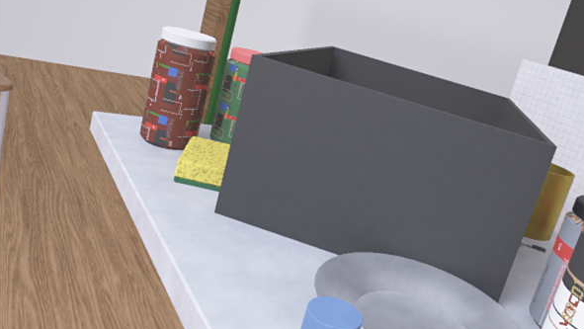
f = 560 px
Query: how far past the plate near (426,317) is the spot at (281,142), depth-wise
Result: 7.6 cm
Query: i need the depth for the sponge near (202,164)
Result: 65.0 cm
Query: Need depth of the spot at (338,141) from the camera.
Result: 54.9 cm
